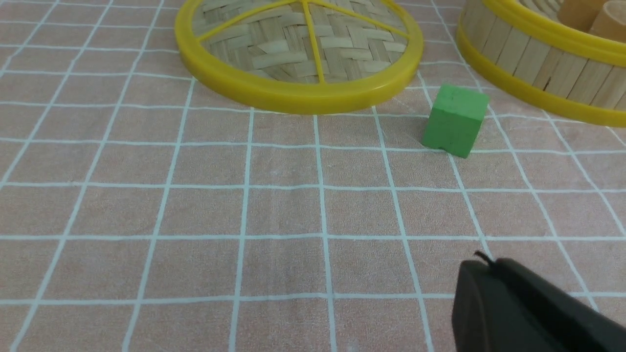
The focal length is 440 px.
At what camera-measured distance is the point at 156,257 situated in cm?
24.1

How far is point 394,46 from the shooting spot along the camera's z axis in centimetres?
38.2

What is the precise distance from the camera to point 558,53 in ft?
1.12

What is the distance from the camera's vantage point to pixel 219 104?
1.104ft

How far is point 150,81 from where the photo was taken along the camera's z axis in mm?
349

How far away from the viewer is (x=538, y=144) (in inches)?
13.27

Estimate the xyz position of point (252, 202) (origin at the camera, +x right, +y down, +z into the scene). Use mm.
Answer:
(-39, 13, 274)

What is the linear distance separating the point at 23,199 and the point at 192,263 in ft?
0.36

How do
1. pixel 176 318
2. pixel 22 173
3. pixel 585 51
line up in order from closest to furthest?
pixel 176 318, pixel 22 173, pixel 585 51

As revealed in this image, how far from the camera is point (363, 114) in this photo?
0.34 meters

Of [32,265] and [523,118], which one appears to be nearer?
[32,265]

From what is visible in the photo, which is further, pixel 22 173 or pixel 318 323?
pixel 22 173

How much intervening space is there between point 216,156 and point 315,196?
74 millimetres

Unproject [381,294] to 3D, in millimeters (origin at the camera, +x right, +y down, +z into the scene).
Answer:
(36, 61, 238)

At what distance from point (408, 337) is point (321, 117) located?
6.97 inches

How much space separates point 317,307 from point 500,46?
0.28 metres

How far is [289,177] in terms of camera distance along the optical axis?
291mm

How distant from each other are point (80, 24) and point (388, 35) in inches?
10.83

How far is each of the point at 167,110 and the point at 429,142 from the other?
0.636 feet

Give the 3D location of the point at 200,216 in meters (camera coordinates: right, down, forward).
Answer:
(-0.068, 0.021, 0.262)

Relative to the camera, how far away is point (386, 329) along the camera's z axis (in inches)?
8.84

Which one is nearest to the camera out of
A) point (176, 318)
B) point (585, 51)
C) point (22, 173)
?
point (176, 318)

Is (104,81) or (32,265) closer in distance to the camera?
(32,265)
